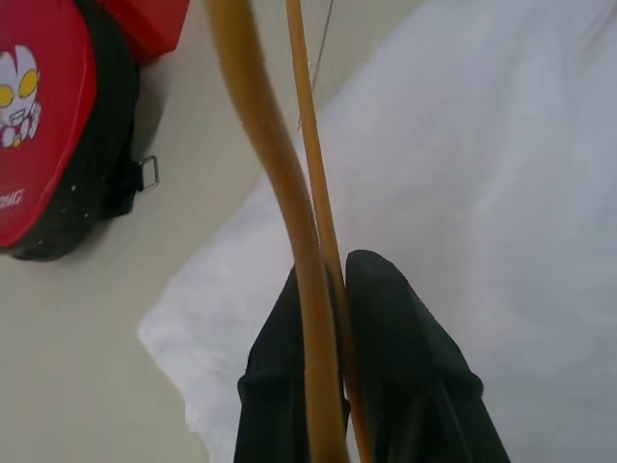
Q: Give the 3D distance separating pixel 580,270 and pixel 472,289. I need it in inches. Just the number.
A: 1.8
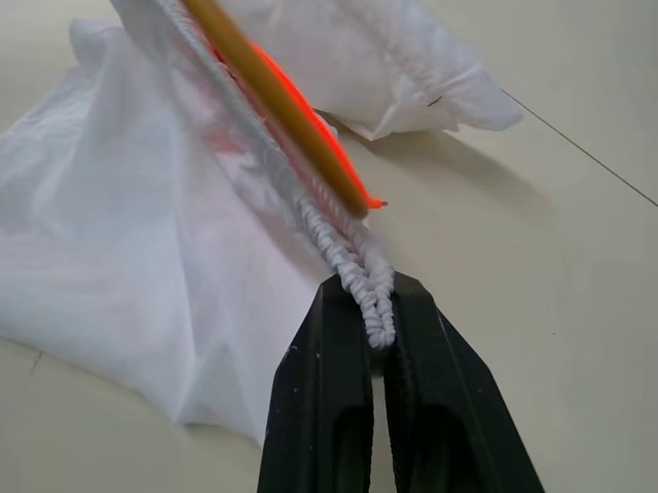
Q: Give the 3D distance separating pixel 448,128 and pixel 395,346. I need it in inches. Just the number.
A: 7.1
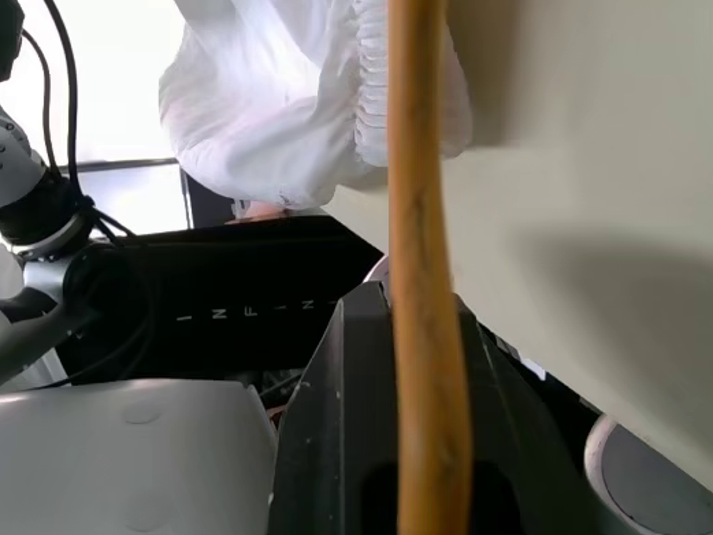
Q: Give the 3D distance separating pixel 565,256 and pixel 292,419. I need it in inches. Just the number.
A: 2.6
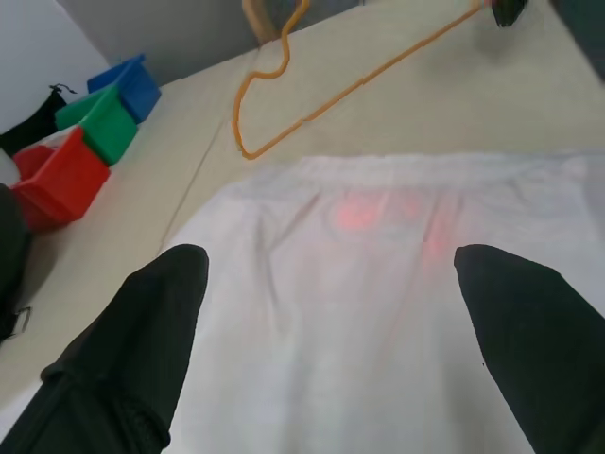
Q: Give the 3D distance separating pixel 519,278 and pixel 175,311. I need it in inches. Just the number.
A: 2.8
